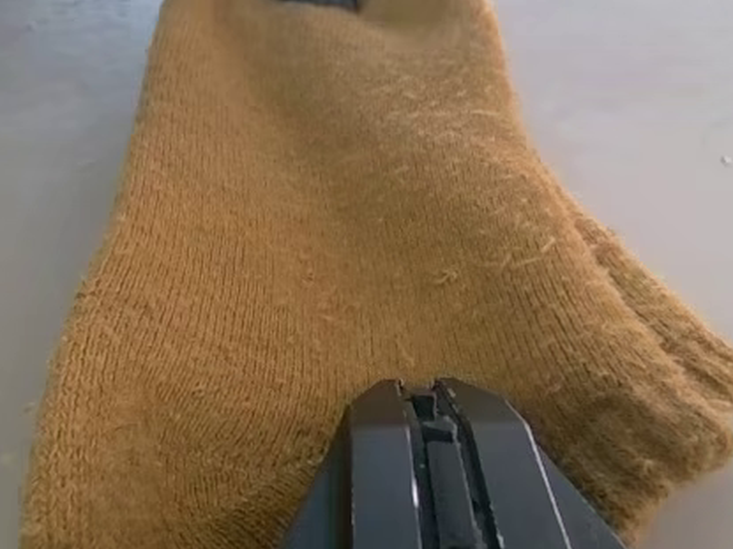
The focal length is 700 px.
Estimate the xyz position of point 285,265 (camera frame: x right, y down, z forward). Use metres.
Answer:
(-0.014, -0.001, 0.116)

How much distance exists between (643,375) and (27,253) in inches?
4.46

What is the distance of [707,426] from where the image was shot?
8.5 cm

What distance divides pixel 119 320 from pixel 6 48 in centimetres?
12.7

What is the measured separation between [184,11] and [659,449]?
129 millimetres

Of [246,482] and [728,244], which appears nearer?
[246,482]

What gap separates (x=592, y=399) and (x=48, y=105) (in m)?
0.15

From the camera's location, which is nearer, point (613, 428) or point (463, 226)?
point (613, 428)

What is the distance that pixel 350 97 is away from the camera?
13.8cm

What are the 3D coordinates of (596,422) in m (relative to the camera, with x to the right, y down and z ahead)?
(0.029, 0.019, 0.087)

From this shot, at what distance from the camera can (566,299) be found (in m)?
0.10

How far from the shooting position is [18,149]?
0.520ft

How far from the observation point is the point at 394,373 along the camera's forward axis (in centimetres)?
10.2

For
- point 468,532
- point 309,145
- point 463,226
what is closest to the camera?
point 468,532

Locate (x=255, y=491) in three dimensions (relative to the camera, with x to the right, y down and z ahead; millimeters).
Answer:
(-15, 29, 89)

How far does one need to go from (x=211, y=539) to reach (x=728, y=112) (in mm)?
155

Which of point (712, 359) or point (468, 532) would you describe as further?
point (712, 359)

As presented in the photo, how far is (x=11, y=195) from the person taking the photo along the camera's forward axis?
14.8 cm

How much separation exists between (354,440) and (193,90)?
0.09 meters

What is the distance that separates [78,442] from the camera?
0.08 metres

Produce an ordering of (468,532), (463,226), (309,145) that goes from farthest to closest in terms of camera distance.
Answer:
(309,145) > (463,226) > (468,532)

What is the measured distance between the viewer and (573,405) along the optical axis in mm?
88

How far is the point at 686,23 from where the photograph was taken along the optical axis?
0.20 meters
